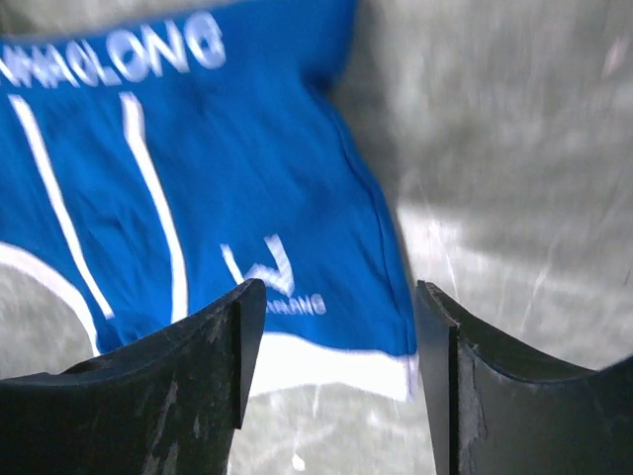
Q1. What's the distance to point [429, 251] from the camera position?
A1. Close to 172 millimetres.

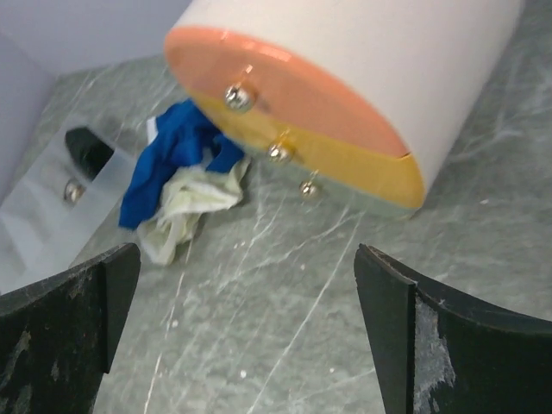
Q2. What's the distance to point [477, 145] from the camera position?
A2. Close to 387 millimetres.

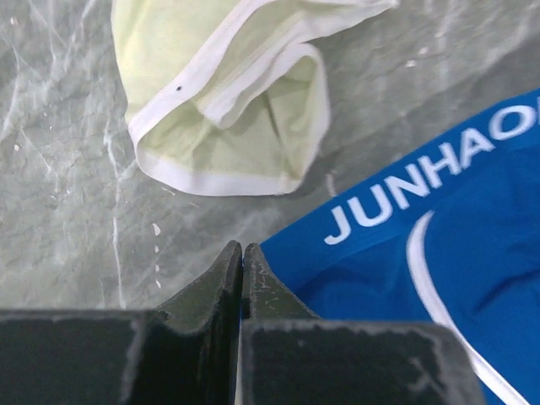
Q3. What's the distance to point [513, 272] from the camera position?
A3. Close to 206 millimetres.

